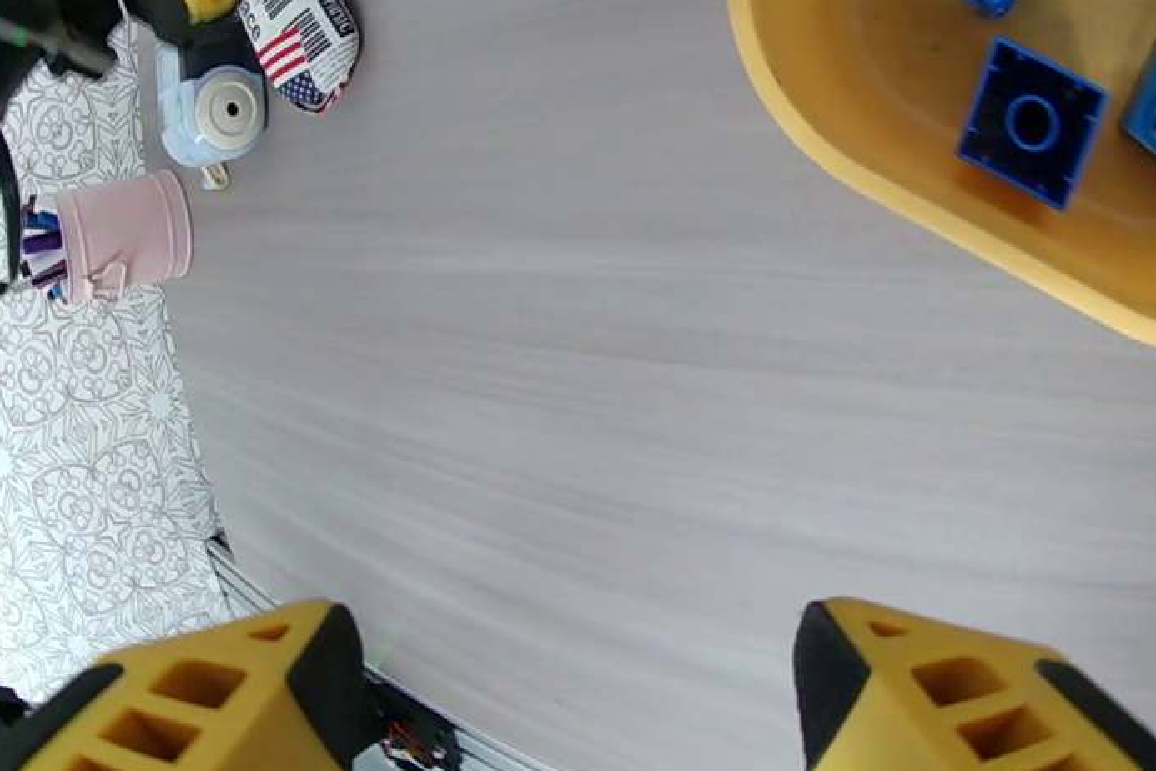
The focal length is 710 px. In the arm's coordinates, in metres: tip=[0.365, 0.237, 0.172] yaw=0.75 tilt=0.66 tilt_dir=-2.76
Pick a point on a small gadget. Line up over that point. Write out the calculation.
Small gadget: pixel (219, 114)
Where the gripper would land: (884, 342)
Offset right in the image ≈ -0.346 m
Offset up in the image ≈ 0.083 m
Image right, in the arm's axes = (cos(yaw), sin(yaw)) = (cos(0.75), sin(0.75)) = (0.732, 0.682)
Image up, in the arm's axes = (-sin(yaw), cos(yaw)) = (-0.682, 0.732)
Move = offset right × image right + offset up × image up = -0.346 × (0.732, 0.682) + 0.083 × (-0.682, 0.732) = (-0.310, -0.175) m
New position = tip + move = (0.365, 0.237) + (-0.310, -0.175) = (0.055, 0.062) m
Length of the move = √((-0.310)² + (-0.175)²) = 0.356 m
Lined up before the move (within 0.02 m)? 0.356 ≥ 0.02, so no
